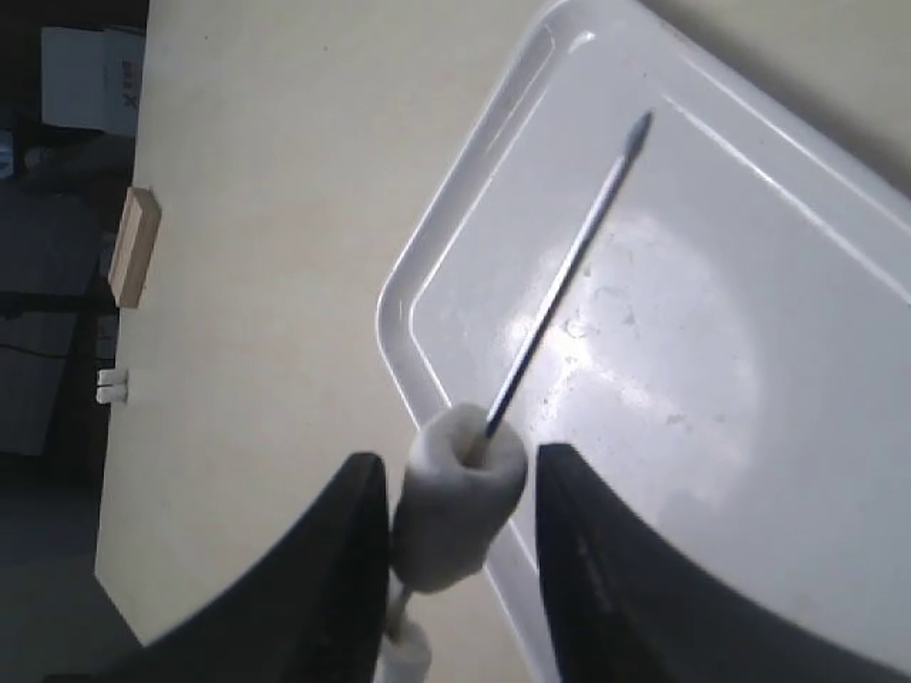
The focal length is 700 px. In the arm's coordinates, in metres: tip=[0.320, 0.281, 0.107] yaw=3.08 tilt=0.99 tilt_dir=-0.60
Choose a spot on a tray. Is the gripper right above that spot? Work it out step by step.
Tray: at (722, 363)
Where the gripper would land: (794, 465)
Offset right in the image: about -0.021 m
Offset up in the image: about 0.028 m
Image right, in the arm's axes = (cos(yaw), sin(yaw)) = (cos(3.08), sin(3.08)) = (-0.998, 0.062)
Image up, in the arm's axes = (-sin(yaw), cos(yaw)) = (-0.062, -0.998)
Move = offset right * image right + offset up * image up = -0.021 * (-0.998, 0.062) + 0.028 * (-0.062, -0.998) = (0.019, -0.029) m
Goal = tip + move = (0.320, 0.281) + (0.019, -0.029) = (0.339, 0.252) m
Distance to move = sqrt(0.019^2 + (-0.029)^2) = 0.035 m
Lined up (within 0.02 m)? 0.035 >= 0.02, so no
